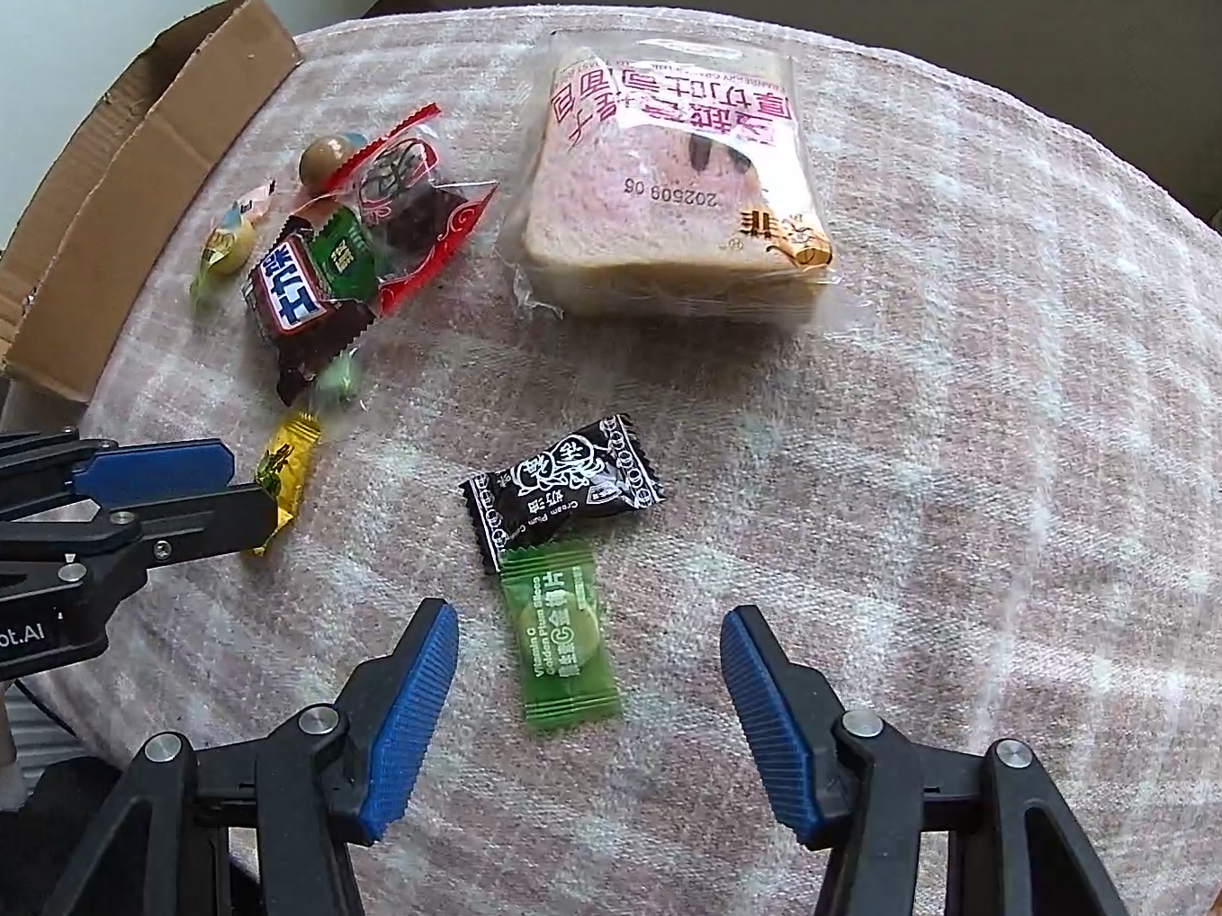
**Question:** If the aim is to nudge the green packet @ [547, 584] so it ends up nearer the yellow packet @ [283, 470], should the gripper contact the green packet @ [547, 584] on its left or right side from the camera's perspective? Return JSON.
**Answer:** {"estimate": "right"}

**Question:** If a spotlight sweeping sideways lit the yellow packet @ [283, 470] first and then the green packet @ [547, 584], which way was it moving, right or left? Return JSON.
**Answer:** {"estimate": "right"}

